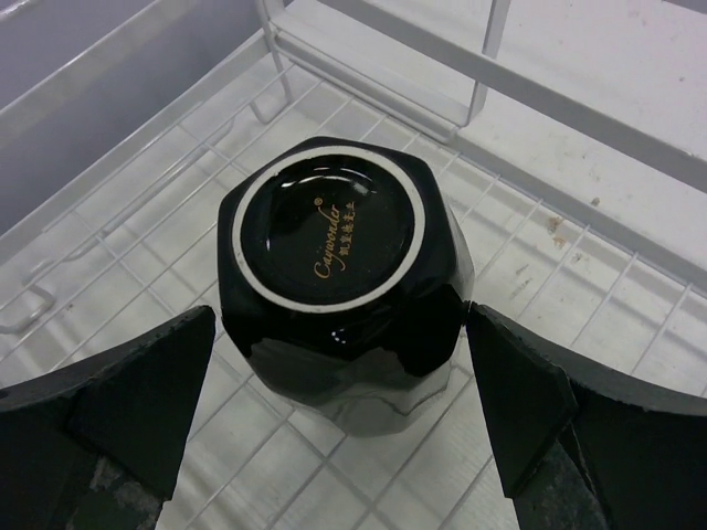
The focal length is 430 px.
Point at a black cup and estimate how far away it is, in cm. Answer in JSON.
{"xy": [347, 269], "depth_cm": 9.6}
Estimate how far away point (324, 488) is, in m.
0.221
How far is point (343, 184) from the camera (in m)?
0.105
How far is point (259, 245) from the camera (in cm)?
10.0
